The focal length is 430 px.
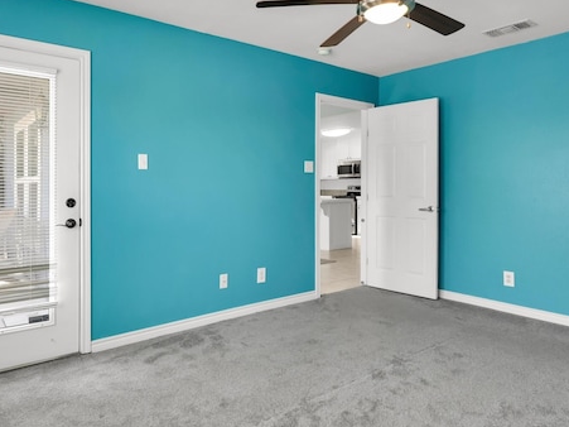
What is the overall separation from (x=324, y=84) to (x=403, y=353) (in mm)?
2783

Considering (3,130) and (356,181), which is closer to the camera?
(3,130)

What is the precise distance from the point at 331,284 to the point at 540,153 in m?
2.58

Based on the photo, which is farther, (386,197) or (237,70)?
(386,197)

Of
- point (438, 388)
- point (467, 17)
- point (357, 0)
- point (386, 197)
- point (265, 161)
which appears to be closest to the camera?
point (357, 0)

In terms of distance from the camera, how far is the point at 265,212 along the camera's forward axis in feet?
13.3

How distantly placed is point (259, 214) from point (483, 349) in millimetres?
2107

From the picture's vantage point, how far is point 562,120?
3.71 metres

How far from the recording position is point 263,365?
9.38 ft

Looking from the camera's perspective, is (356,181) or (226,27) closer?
(226,27)

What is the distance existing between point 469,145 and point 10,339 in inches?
168

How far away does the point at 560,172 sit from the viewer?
3.75 meters

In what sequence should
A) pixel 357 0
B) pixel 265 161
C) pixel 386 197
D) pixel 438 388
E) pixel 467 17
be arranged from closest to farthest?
pixel 357 0, pixel 438 388, pixel 467 17, pixel 265 161, pixel 386 197

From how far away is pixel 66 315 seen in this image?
115 inches

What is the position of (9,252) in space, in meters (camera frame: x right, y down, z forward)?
(-1.75, 0.24, 2.66)

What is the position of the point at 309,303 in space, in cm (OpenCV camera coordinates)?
(25, 90, 434)

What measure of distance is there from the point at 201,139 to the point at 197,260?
1.02m

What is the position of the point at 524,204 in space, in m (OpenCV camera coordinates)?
(2.18, -0.09, 3.97)

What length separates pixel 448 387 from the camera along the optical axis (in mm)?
2577

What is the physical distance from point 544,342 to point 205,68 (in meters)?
3.43

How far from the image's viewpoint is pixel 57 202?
285 cm

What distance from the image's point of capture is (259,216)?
4006 millimetres

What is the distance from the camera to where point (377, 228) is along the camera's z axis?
16.2 ft
